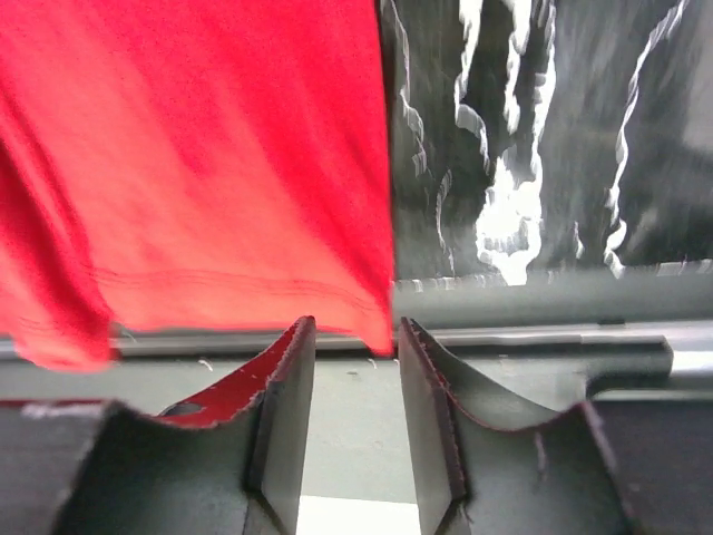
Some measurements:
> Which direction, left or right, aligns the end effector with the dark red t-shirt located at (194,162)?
The side of the gripper that the dark red t-shirt is on is the left.
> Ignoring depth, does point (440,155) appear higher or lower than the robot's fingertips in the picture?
In the picture, point (440,155) appears higher than the robot's fingertips.
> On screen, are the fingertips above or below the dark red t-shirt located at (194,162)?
In the picture, the fingertips are below the dark red t-shirt located at (194,162).
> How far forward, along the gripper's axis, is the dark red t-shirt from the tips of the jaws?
For the fingertips to be even with the dark red t-shirt, the arm must advance 6.6 cm.
